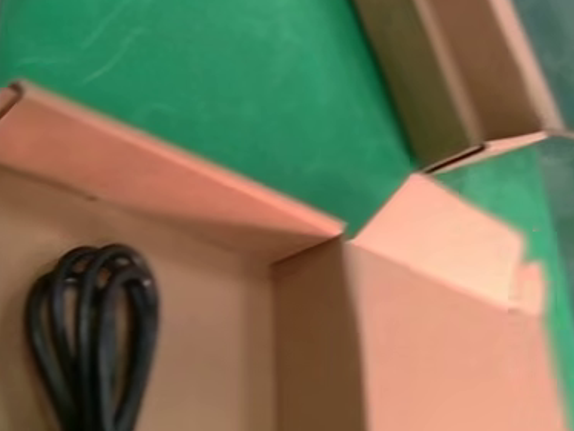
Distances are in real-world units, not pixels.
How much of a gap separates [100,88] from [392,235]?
0.551 ft

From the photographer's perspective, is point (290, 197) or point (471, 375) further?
point (290, 197)

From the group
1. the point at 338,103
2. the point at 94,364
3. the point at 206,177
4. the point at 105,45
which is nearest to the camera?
the point at 94,364

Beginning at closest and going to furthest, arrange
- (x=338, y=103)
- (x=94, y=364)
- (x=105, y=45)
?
1. (x=94, y=364)
2. (x=105, y=45)
3. (x=338, y=103)

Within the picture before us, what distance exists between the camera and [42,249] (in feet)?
0.79

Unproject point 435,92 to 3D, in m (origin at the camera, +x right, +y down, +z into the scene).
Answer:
(0.115, -0.096, 0.498)

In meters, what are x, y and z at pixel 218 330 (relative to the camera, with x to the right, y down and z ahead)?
(-0.034, 0.057, 0.295)

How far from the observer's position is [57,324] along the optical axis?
0.22 m

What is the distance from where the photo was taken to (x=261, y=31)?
422mm

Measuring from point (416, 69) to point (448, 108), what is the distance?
42mm

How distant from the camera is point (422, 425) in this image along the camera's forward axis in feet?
0.95

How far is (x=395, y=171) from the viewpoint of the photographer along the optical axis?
0.49 meters

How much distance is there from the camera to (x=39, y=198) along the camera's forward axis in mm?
247

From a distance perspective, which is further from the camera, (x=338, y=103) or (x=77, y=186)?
(x=338, y=103)

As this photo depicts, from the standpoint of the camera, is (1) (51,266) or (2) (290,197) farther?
(2) (290,197)

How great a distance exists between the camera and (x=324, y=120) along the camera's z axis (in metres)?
0.44

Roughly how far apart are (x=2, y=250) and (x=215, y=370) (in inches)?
4.52

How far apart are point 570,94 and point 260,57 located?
411.0 cm

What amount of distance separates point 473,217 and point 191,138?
0.17m

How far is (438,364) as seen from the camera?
31.5 cm

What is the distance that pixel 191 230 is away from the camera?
296 millimetres

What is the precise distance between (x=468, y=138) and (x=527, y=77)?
19.9cm

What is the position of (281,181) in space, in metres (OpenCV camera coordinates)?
(-0.004, -0.021, 0.379)
